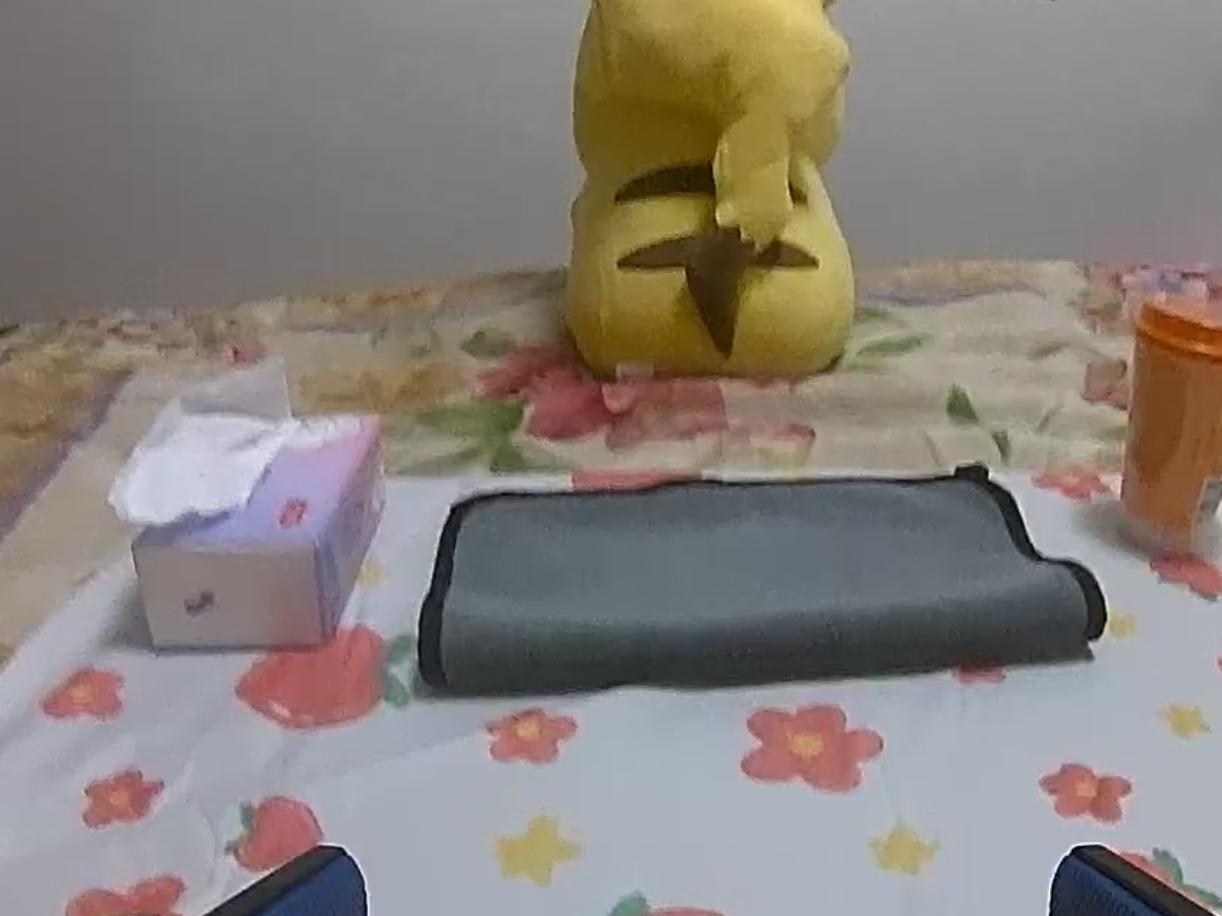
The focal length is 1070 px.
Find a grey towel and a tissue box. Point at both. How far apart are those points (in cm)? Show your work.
Grey towel: at (701, 578), depth: about 48.7 cm
Tissue box: at (264, 571), depth: about 42.9 cm
Difference in the image plane: about 18.8 cm
Depth difference = 48.7 - 42.9 = 5.8 cm
Total distance = sqrt(difference in the image plane^2 + depth difference^2) = sqrt(18.8^2 + 5.8^2) = 19.7 cm
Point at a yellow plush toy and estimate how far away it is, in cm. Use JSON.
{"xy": [709, 255], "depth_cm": 74.2}
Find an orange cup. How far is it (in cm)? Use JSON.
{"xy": [1202, 358], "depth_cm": 49.5}
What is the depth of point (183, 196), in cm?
157.4
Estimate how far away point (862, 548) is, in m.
0.522
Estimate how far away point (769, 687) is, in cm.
43.8
